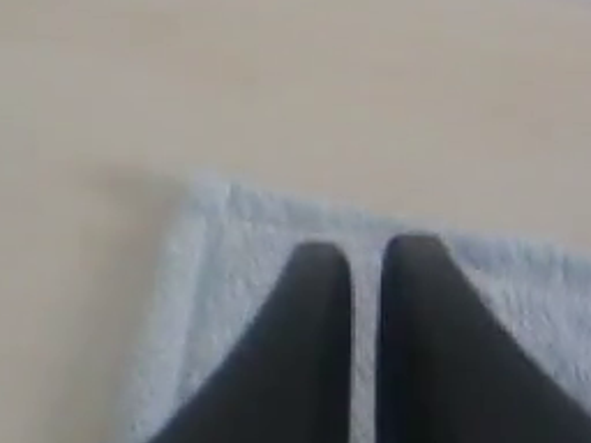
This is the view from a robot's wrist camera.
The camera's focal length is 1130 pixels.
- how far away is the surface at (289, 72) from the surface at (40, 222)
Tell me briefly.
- ~12.6 cm
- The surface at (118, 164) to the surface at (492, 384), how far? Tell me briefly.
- Estimated: 37.9 cm.
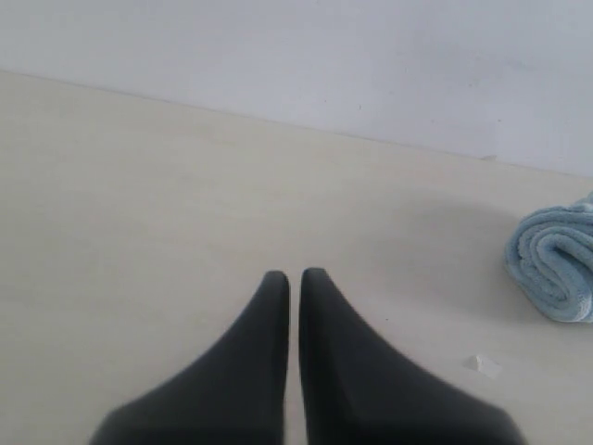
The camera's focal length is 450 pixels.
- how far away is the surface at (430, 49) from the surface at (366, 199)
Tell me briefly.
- ~21.9 cm
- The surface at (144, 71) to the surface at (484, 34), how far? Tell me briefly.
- Estimated: 44.0 cm.
